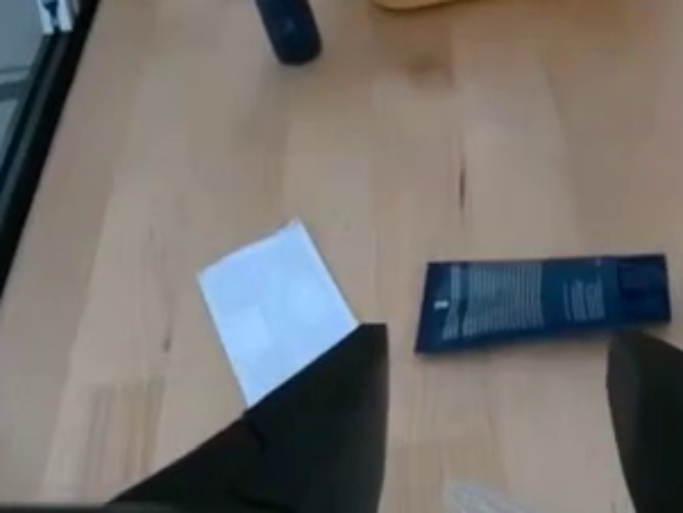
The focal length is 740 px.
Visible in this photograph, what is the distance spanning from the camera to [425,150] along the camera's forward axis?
1.209ft

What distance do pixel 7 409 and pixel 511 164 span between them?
253 mm

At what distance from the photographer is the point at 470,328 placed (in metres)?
0.294

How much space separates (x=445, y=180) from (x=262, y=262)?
9.6 centimetres

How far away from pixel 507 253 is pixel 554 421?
0.080m

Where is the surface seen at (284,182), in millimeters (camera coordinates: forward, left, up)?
(380, 27, 38)

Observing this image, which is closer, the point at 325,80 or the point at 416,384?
the point at 416,384

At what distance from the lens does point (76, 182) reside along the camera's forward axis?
419 mm

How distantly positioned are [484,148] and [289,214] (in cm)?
10.2

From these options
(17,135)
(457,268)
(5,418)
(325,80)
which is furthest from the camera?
(17,135)

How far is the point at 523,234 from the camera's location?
0.326m

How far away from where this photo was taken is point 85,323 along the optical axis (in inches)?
14.22

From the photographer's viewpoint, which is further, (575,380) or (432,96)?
(432,96)

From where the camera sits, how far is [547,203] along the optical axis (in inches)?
13.06

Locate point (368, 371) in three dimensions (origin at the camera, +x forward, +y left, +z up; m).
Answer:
(0.088, -0.004, -0.013)

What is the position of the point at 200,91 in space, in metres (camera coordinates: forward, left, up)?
(0.436, 0.079, 0.095)

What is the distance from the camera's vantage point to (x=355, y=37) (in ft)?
1.415

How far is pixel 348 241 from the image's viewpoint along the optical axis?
1.142ft

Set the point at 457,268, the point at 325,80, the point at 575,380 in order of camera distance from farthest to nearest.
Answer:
the point at 325,80 > the point at 457,268 > the point at 575,380

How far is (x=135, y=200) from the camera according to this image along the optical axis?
0.400 m

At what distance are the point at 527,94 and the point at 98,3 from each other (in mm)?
312

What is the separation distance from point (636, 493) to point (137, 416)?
10.47 inches

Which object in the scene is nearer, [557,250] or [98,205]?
[557,250]
